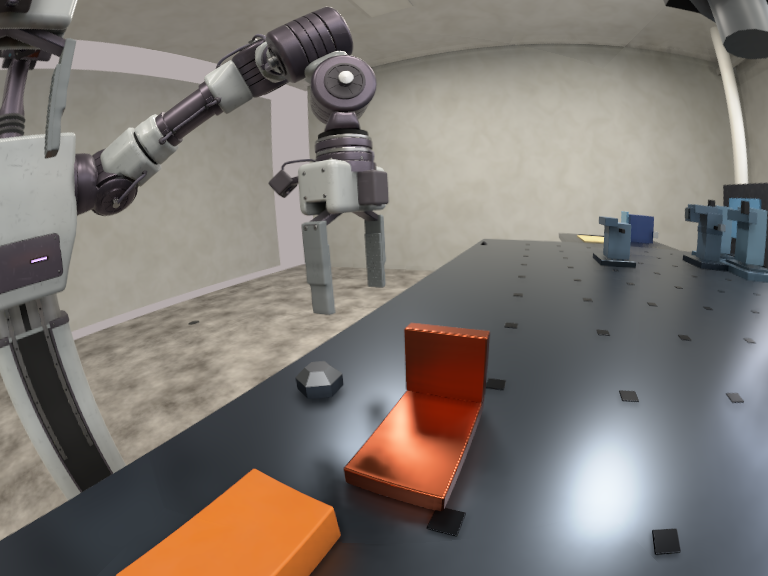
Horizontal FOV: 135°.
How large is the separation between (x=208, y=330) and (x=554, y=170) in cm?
482.3

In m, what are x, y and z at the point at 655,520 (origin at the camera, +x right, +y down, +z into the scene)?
(0.192, 0.165, 0.130)

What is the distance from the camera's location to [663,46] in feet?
8.128

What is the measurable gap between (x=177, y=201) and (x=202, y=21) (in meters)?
2.792

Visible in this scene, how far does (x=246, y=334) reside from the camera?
2843 millimetres

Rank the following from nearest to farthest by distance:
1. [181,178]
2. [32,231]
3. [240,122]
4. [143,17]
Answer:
[32,231] → [143,17] → [181,178] → [240,122]

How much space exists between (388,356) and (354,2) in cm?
409.4

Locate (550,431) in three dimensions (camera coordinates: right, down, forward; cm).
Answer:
(15.6, 13.4, 25.7)

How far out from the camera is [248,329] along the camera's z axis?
2.972 meters

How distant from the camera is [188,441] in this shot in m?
0.258

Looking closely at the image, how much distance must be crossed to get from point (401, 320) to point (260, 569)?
486 mm

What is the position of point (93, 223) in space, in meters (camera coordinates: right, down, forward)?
(-3.919, -0.870, 3.097)

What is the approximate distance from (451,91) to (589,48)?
7.658 ft

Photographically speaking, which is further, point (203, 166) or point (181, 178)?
point (203, 166)

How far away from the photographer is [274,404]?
333mm

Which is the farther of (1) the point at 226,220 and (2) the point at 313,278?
(1) the point at 226,220

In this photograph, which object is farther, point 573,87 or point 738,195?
point 573,87

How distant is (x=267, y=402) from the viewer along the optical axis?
0.337 m

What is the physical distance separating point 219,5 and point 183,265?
3842 millimetres

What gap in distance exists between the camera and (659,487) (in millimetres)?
155

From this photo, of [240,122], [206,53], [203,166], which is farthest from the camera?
[240,122]

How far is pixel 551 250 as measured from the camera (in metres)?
1.333

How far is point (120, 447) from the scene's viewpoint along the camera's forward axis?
1196mm
